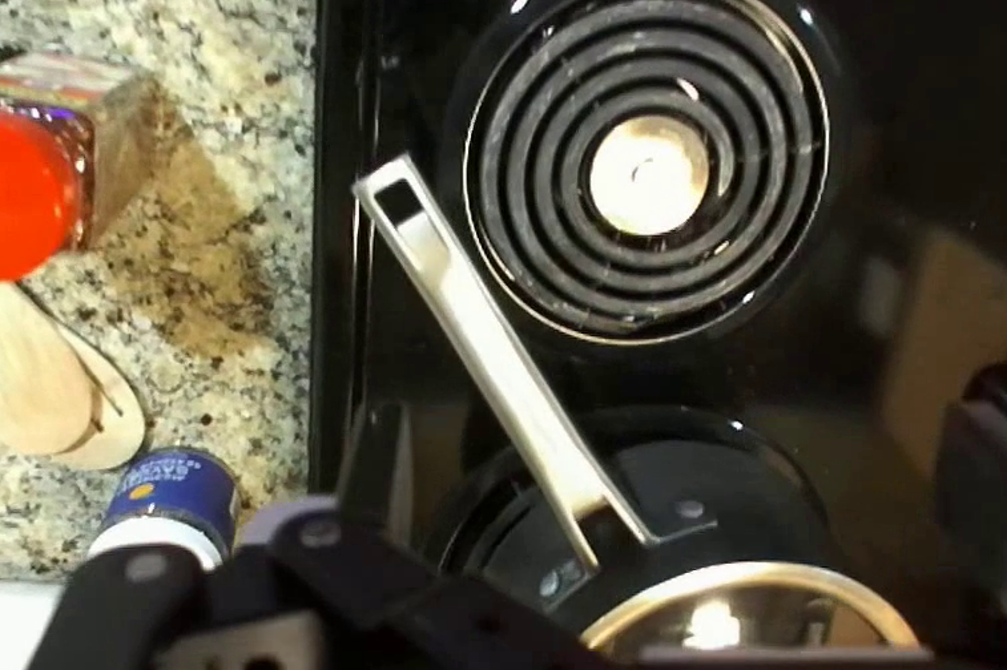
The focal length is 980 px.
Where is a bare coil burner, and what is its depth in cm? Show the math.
Pixel: (649, 172)
Endpoints: (496, 68), (794, 246)
Size in the image = √((794 − 496)² + (246 − 68)²) = 347 px
Real size ≈ 15.9 cm
Depth = focal length × real size / size in the image = 980 × 15.9 / 347 = 44.9 cm
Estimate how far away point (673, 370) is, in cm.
48.8
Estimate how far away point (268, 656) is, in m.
0.113
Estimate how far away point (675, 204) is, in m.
0.437
